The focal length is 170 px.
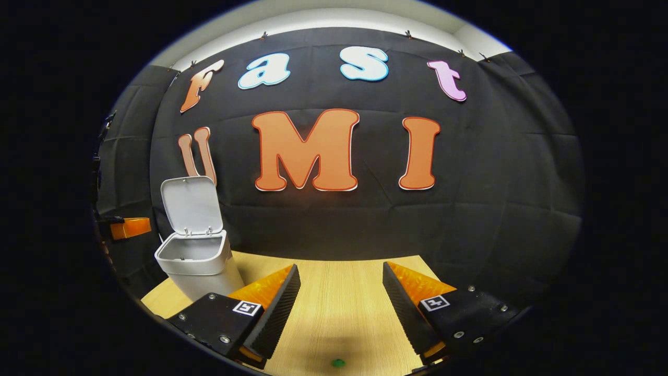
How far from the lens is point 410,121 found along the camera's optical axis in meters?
0.469

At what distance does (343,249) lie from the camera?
0.634 m

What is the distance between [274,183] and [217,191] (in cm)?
28.0

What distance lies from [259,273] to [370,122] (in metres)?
0.745

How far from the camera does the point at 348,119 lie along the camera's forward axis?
0.477 metres

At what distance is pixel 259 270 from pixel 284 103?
0.719m

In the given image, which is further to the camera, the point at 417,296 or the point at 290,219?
the point at 290,219

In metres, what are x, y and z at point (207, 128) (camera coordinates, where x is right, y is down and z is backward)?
(-0.510, -0.291, -0.480)

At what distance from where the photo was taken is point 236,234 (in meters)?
0.642

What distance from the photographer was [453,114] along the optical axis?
1.460 ft

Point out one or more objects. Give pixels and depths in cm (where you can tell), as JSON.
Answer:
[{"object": "wooden table", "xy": [339, 307], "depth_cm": 37.8}, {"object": "bin", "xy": [201, 266]}]

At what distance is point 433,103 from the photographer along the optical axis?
441mm

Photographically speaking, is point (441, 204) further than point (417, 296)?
Yes

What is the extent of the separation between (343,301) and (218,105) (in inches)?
36.15

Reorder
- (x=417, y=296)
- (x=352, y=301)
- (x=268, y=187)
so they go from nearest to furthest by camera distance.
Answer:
(x=417, y=296)
(x=352, y=301)
(x=268, y=187)

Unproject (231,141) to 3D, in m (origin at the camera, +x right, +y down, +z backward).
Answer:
(-0.386, -0.216, -0.514)

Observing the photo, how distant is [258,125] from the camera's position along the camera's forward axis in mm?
489

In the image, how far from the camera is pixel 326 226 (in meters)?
0.600
